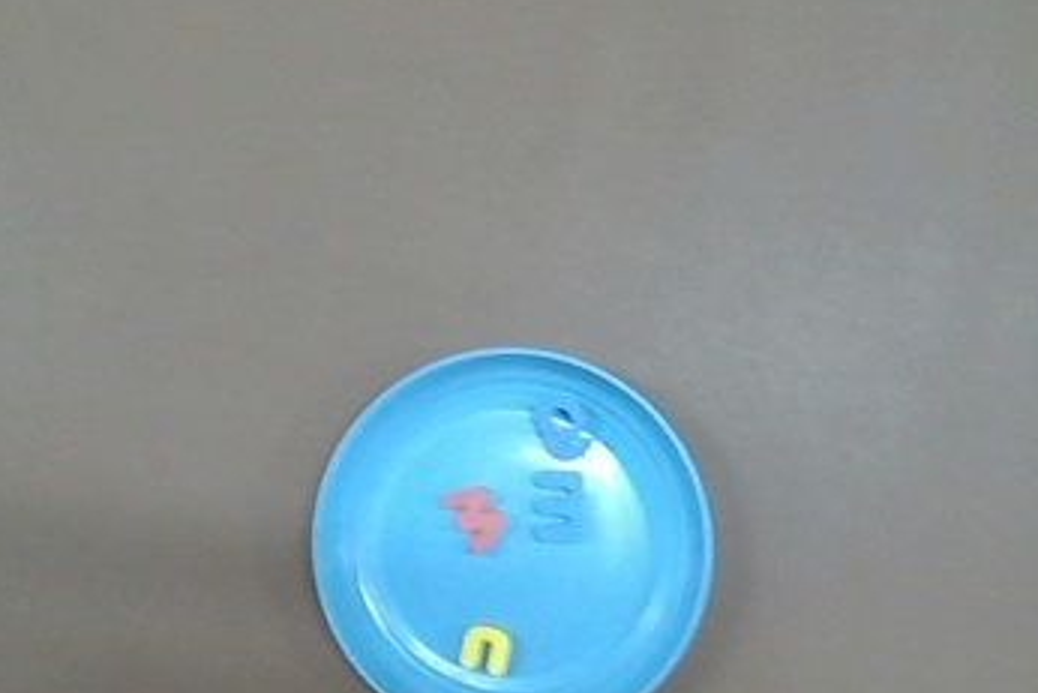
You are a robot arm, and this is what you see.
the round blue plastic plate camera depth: 592 millimeters
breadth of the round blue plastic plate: 197 millimeters
